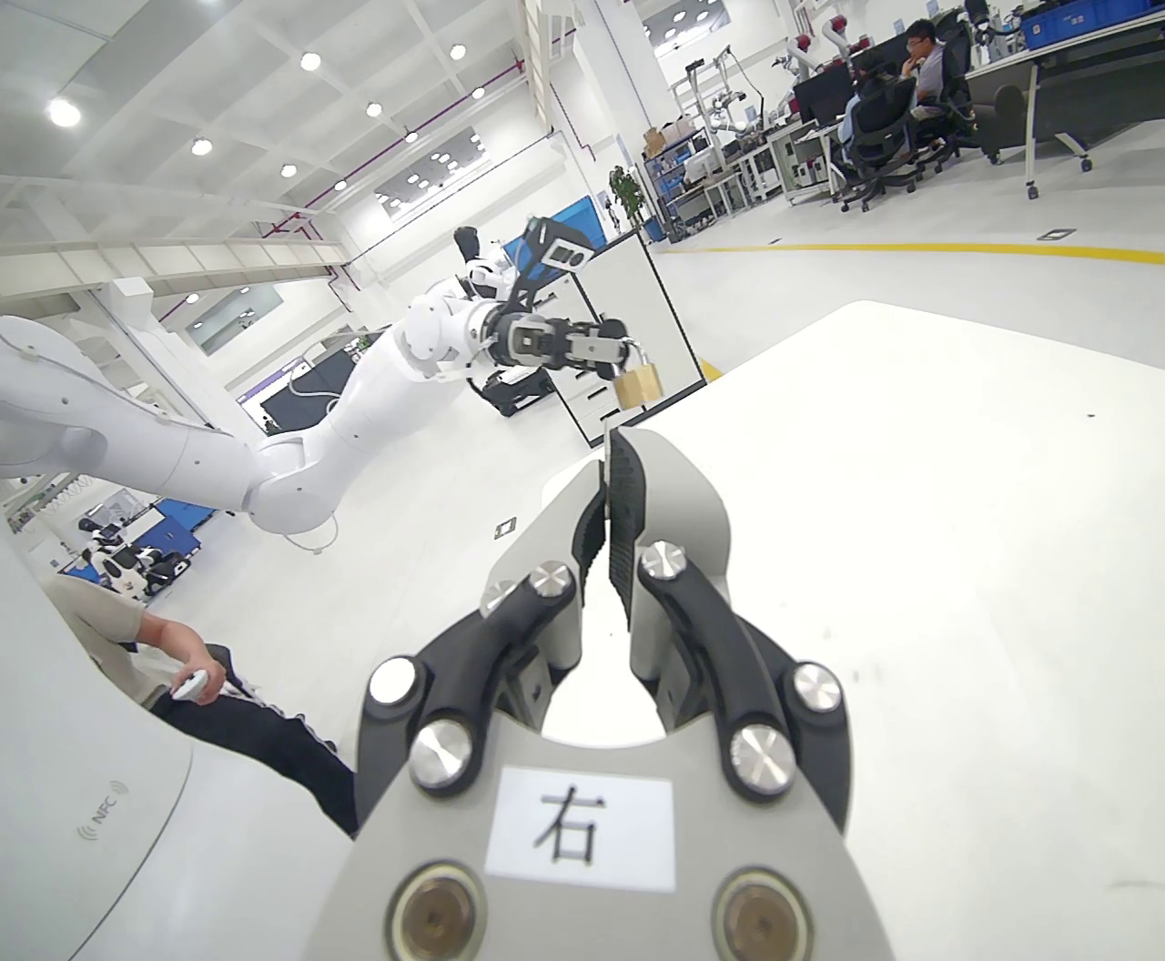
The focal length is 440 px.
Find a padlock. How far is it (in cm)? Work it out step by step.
Location: (637, 389)
Edge pixels: (616, 394), (659, 380)
Size in pixels = √((659 - 616)² + (394 - 380)²) = 45 px
Physical size ≈ 4.0 cm
Depth = focal length · physical size / size in pixels = 440 · 4.0 / 45 = 39.1 cm
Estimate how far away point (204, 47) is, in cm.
276.2
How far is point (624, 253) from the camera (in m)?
1.84
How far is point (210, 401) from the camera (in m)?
3.96
